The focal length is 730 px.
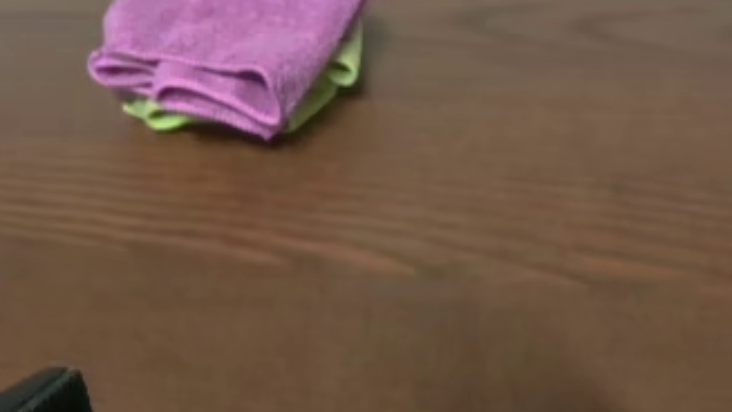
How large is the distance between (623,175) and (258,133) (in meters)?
0.192

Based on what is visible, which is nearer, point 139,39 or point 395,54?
point 139,39

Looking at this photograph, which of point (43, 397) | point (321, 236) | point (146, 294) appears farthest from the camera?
point (321, 236)

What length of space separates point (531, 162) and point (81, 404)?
12.50 inches

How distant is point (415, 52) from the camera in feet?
1.591

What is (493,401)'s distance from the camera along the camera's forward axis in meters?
0.280

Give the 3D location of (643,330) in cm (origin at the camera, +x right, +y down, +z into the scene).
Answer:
(11.6, 5.2, 30.0)

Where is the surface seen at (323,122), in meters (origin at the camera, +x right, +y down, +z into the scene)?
(-0.024, -0.050, 0.427)

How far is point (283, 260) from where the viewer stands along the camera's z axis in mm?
342

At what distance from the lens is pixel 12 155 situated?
1.368ft

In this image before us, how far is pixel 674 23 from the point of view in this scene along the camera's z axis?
19.68 inches

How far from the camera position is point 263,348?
30.6 centimetres

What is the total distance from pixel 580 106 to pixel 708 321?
16.7 centimetres

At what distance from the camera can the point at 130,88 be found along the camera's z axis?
0.392 meters

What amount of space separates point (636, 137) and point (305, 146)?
187 mm

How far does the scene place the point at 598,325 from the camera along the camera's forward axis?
0.993ft

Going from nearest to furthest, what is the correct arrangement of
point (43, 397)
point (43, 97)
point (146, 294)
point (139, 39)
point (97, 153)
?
point (43, 397) → point (146, 294) → point (139, 39) → point (97, 153) → point (43, 97)

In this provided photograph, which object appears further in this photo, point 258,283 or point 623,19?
point 623,19

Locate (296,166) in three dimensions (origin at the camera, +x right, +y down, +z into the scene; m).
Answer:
(-0.037, -0.022, 0.396)

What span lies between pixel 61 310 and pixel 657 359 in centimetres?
25.1

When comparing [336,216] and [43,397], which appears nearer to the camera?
[43,397]

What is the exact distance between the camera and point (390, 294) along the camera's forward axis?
0.324 m
